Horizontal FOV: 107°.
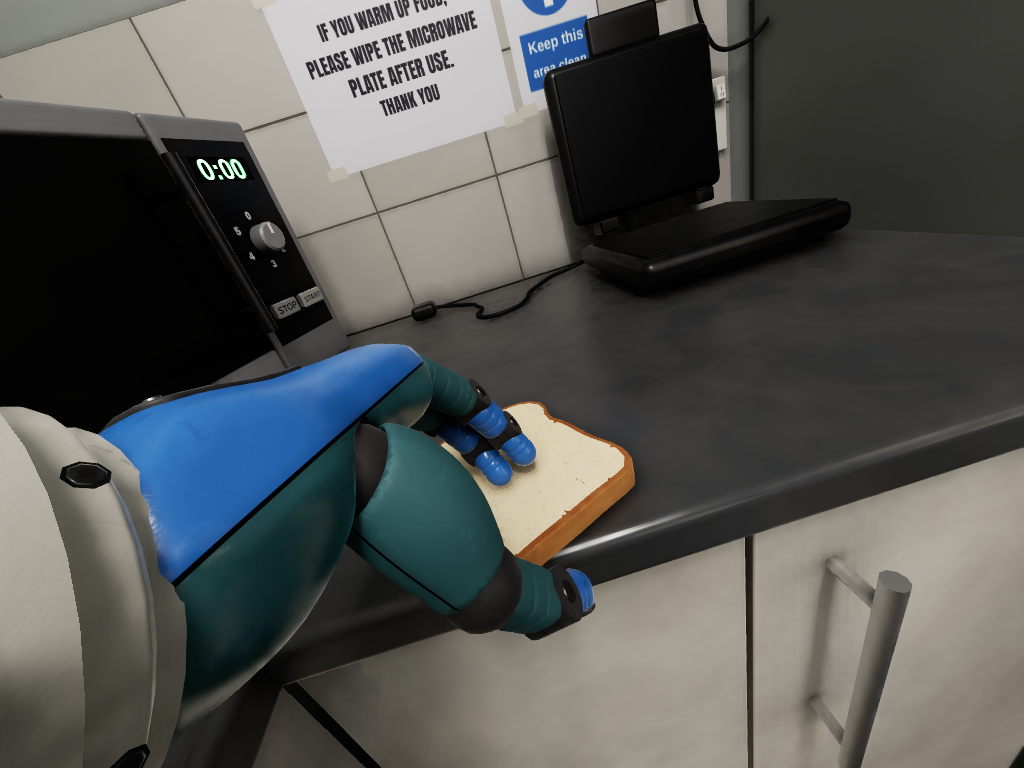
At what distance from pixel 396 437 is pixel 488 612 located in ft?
0.157

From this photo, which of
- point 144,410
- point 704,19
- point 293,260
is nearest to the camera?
point 144,410

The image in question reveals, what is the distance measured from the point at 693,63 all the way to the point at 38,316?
75.6 cm

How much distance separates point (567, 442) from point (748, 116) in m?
0.748

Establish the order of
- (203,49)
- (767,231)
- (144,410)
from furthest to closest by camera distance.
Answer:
(203,49), (767,231), (144,410)

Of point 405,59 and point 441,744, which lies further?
point 405,59

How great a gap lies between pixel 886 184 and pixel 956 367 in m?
0.424

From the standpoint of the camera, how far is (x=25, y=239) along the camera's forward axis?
0.271m

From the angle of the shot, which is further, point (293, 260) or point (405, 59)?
point (405, 59)

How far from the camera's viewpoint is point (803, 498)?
0.565 feet

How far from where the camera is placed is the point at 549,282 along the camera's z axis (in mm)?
626

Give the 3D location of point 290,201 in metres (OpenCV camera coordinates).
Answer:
(-0.350, -0.289, 0.602)

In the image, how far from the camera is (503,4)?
539 millimetres

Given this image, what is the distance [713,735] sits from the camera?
0.988ft

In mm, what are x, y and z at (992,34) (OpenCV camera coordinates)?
(439, -319, 348)

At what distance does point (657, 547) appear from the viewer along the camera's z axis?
0.566 ft

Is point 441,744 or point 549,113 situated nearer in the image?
point 441,744

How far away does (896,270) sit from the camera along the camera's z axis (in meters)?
0.318

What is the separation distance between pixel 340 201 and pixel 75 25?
0.359m

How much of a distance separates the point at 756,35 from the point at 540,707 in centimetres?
85.4

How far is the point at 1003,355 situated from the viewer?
0.199 m

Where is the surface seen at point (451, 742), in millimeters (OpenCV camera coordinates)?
(-40, 239, 253)

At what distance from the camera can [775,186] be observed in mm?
629
